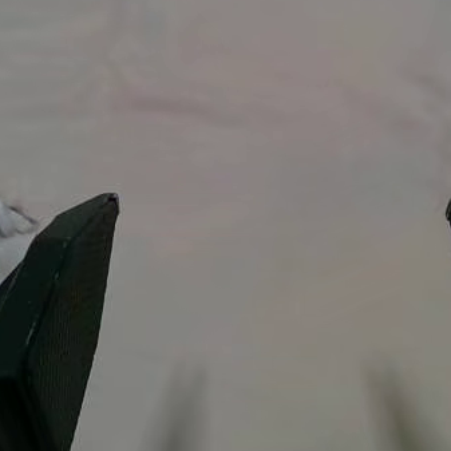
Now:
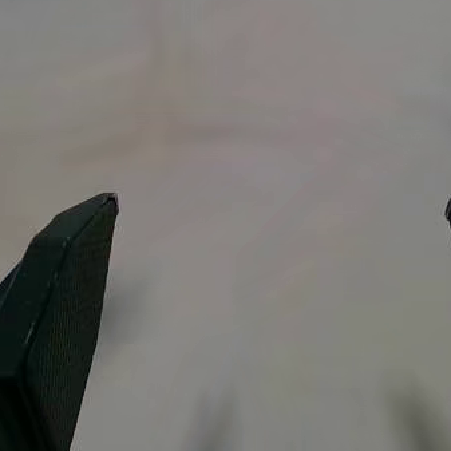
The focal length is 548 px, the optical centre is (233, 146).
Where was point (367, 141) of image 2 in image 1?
[311, 131]
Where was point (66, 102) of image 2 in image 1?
[16, 61]
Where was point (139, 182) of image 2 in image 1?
[76, 151]
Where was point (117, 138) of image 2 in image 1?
[61, 103]
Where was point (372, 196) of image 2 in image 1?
[306, 188]
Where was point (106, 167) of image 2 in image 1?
[45, 132]
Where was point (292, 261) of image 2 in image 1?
[214, 247]
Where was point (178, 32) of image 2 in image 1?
[143, 1]
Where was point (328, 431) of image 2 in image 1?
[219, 423]
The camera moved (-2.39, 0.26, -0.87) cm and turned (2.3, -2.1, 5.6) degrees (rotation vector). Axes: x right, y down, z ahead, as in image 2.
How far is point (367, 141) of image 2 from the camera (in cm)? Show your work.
In image 1: (311, 131)
Lens distortion: small
With the camera's turn undone = (311, 131) rotated by (-2.3, 2.1, -5.6) degrees = (331, 144)
Parallax in x = 331 - 367 = -36 px
Pixels from centre = 331 - 233 = 98 px
Depth = (focal length × move right - pixels from centre × move ahead) / parallax = (548 × (-2.39) - 98 × (-0.87)) / (-36) = (-1309.72 - (-85.26)) / (-36) = -1224.46 / (-36) = 34.0 cm
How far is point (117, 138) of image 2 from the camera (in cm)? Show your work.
In image 1: (61, 103)
Lens distortion: small
With the camera's turn undone = (61, 103) rotated by (-2.3, 2.1, -5.6) degrees = (81, 141)
Parallax in x = 81 - 117 = -36 px
Pixels from centre = 81 - 233 = -152 px
Depth = (focal length × move right - pixels from centre × move ahead) / parallax = (548 × (-2.39) - (-152) × (-0.87)) / (-36) = (-1309.72 - 132.24) / (-36) = -1441.96 / (-36) = 40.1 cm
